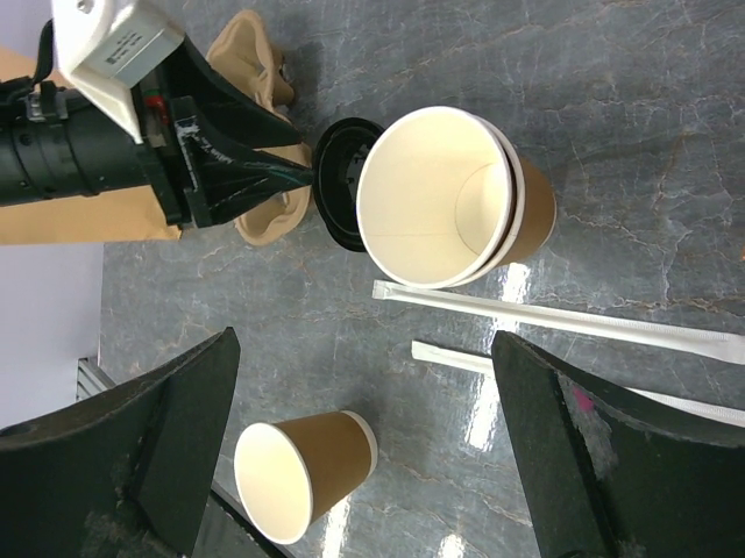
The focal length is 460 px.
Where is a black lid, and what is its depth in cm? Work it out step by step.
Position in the image: (345, 144)
Edge pixels: (334, 237), (351, 118)
Apparent size = √((351 − 334)² + (237 − 118)²) = 120 px
True size ≈ 9.0 cm
Depth = focal length × true size / apparent size = 460 × 9.0 / 120 = 34.5 cm
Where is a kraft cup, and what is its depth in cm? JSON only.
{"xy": [298, 465], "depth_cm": 31.6}
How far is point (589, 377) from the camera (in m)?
0.103
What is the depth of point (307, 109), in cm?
42.4
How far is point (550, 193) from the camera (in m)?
0.274
